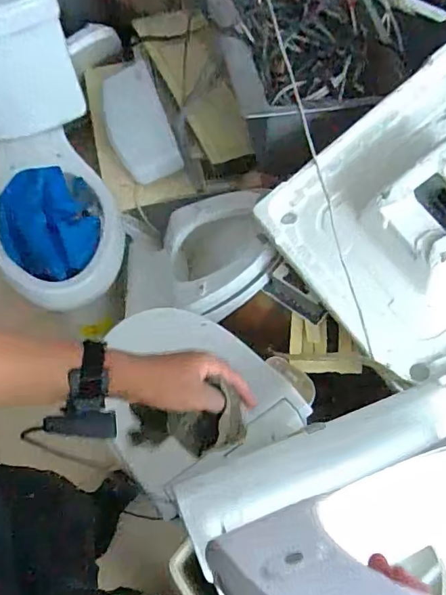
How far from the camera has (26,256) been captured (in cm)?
140.4

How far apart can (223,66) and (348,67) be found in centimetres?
35.7

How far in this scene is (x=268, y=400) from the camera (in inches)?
40.74

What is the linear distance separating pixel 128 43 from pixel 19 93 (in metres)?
0.52

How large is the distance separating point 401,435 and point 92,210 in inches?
49.84

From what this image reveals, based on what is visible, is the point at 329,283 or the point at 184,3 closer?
the point at 329,283

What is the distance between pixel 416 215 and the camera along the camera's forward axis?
1048mm

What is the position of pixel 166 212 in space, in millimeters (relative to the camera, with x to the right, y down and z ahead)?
(-170, -247, 1661)

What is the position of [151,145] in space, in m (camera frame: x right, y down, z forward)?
(-0.225, -0.476, 1.779)

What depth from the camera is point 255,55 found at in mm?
1483

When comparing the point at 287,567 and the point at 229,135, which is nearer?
the point at 287,567

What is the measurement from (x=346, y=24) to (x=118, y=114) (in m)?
0.78

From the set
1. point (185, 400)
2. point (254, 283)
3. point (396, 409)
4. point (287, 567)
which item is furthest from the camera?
point (254, 283)

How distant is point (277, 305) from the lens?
128.7 centimetres

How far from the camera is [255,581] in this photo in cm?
31.3

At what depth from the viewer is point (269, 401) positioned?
1.03 metres

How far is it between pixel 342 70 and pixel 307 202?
0.47m

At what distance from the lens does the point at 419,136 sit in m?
1.20

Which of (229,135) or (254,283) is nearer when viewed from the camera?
(254,283)

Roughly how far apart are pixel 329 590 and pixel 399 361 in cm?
87.2

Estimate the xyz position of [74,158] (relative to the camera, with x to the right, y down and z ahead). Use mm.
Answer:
(-454, -407, 1684)

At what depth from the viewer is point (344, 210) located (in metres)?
1.20

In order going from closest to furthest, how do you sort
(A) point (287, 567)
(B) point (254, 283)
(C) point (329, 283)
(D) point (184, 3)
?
(A) point (287, 567)
(C) point (329, 283)
(B) point (254, 283)
(D) point (184, 3)
